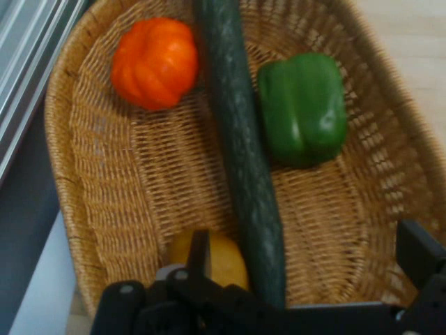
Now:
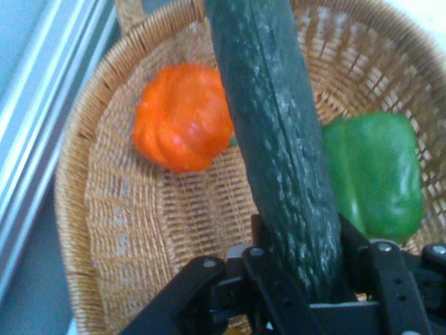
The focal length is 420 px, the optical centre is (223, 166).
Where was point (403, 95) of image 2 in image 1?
[334, 49]
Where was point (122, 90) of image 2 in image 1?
[102, 40]
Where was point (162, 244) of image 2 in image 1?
[135, 171]
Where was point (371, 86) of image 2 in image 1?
[310, 44]
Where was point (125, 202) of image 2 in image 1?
[103, 136]
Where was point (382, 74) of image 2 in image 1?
[319, 33]
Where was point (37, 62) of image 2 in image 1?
[24, 20]
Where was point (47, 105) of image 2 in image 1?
[33, 56]
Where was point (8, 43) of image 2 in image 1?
out of view
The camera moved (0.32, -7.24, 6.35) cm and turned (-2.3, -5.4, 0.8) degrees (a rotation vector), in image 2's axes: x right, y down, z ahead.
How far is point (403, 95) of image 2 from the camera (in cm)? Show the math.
In image 1: (334, 49)
Lens distortion: small
With the camera's turn undone = (334, 49) rotated by (2.3, 5.4, -0.8) degrees = (377, 25)
Parallax in y = 25 - 95 = -70 px
Pixels from centre = 25 - 166 = -141 px
Depth = (focal length * move down - pixels from centre * move ahead) / parallax = (420 * (-7.24) - (-141) * 6.35) / (-70) = (-3040.8 - (-895.35)) / (-70) = -2145.45 / (-70) = 30.6 cm
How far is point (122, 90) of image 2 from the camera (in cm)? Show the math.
In image 1: (102, 40)
Lens distortion: small
With the camera's turn undone = (102, 40) rotated by (2.3, 5.4, -0.8) degrees = (141, 26)
Parallax in y = 26 - 90 = -64 px
Pixels from centre = 26 - 166 = -140 px
Depth = (focal length * move down - pixels from centre * move ahead) / parallax = (420 * (-7.24) - (-140) * 6.35) / (-64) = (-3040.8 - (-889)) / (-64) = -2151.8 / (-64) = 33.6 cm
